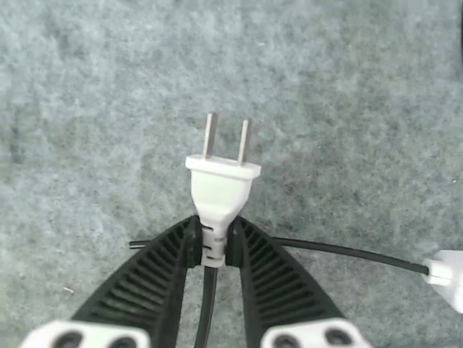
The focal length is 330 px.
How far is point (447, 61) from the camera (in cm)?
14.0
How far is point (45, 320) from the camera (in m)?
0.146
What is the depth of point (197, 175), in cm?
11.3
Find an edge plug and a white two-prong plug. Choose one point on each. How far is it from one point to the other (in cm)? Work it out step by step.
Edge plug: at (448, 275), depth ≈ 13.1 cm
White two-prong plug: at (221, 185), depth ≈ 11.2 cm
Offset across the image ≈ 9.7 cm
Depth offset = 13.1 - 11.2 = 1.9 cm
Straight-line distance = √(offset across the image² + depth offset²) = √(9.7² + 1.9²) = 9.9 cm
